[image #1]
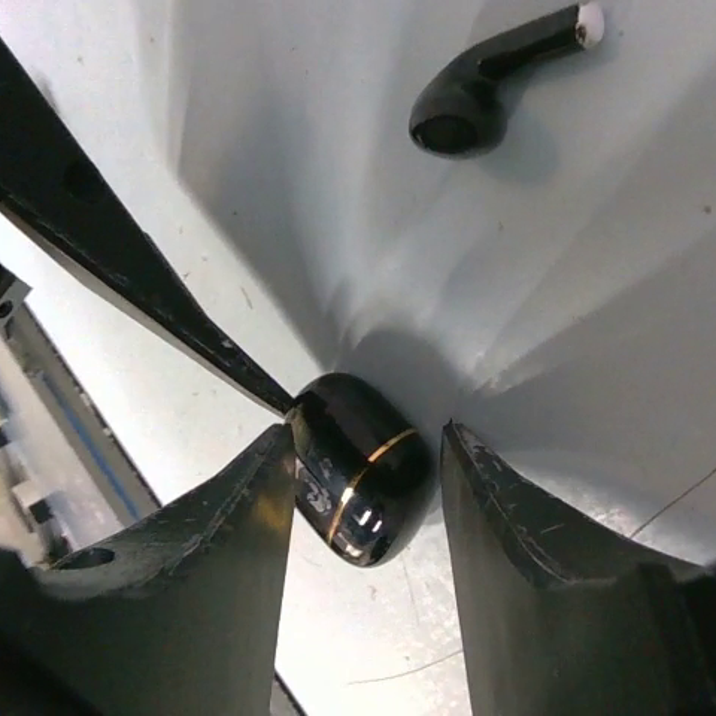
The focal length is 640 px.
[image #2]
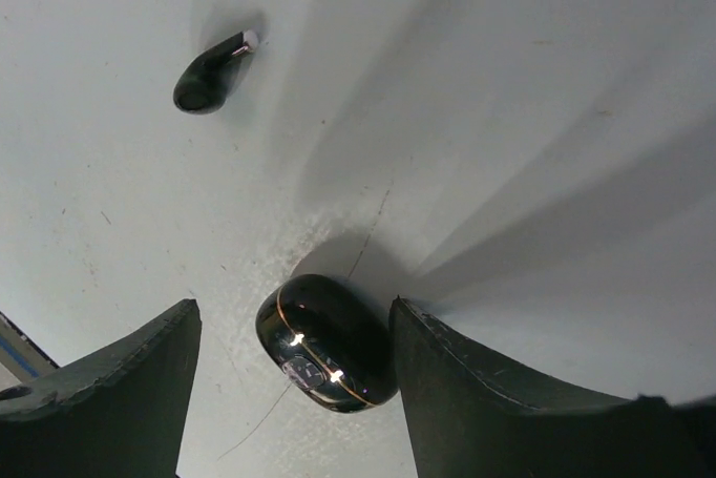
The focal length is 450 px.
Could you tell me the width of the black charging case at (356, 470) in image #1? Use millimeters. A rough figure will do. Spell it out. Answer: forty-two millimetres
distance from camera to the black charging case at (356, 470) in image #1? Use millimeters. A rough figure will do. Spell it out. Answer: one hundred forty-five millimetres
